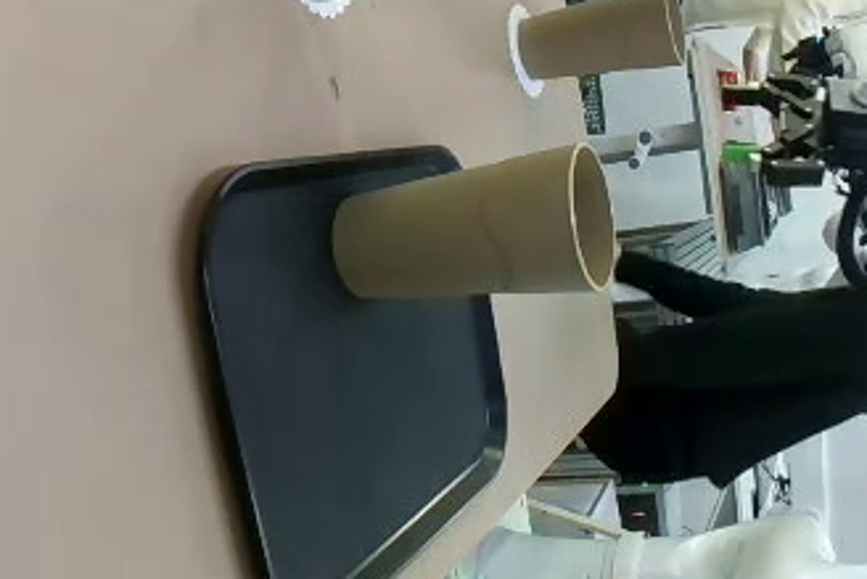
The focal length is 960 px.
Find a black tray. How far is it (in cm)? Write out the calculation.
Location: (360, 403)
Opposite edges: (313, 159), (398, 566)
Size in the image = sqrt((398 - 313)^2 + (566 - 159)^2) = 416 px
Real size: about 26.3 cm
Depth = focal length * real size / size in the image = 960 * 26.3 / 416 = 60.7 cm
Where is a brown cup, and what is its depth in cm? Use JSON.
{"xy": [524, 226], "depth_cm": 51.8}
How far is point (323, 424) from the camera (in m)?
0.55
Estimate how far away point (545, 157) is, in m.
0.53
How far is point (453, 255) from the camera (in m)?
0.54
